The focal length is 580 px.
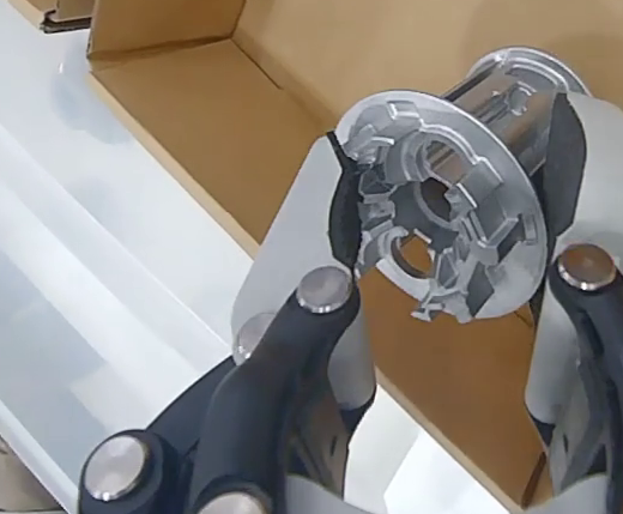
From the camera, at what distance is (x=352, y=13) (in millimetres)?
208

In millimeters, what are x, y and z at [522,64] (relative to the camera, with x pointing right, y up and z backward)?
(50, 45, -132)

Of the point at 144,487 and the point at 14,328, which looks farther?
the point at 14,328

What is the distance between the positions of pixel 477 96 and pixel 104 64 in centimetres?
14.9

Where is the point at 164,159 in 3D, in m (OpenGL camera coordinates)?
(-0.049, 0.031, -0.212)

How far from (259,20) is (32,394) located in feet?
0.809

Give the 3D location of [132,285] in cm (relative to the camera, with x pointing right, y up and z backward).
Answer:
(-5.5, -0.9, -21.3)

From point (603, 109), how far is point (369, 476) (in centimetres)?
27.8

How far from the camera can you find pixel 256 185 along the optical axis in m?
0.214

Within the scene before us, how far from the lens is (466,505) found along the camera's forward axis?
0.997 ft

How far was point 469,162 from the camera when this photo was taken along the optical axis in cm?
10.9

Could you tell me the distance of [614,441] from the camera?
6.8 centimetres

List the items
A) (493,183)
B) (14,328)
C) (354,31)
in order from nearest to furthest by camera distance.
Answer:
(493,183), (354,31), (14,328)

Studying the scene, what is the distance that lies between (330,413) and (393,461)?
0.247 meters

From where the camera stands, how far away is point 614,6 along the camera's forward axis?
146 mm

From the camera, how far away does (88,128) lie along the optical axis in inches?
8.98

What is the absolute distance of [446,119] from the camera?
4.23 inches

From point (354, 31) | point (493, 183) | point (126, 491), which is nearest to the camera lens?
point (126, 491)

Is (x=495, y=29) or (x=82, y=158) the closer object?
(x=495, y=29)

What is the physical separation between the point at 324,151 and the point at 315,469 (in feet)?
0.186

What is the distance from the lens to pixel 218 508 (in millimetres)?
71

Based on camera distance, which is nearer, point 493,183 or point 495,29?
point 493,183

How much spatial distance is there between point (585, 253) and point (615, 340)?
14mm
